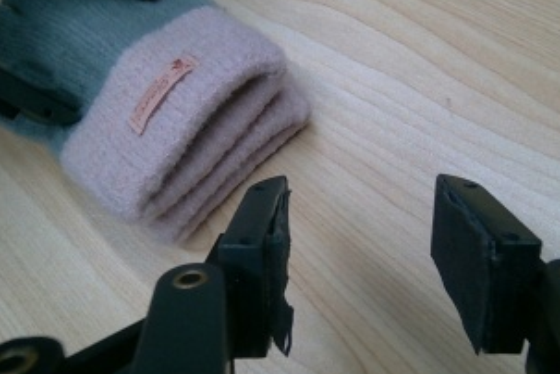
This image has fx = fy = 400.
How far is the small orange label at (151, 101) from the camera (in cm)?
13.6
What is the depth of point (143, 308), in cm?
14.7
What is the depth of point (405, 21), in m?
0.179
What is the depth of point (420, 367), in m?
0.128
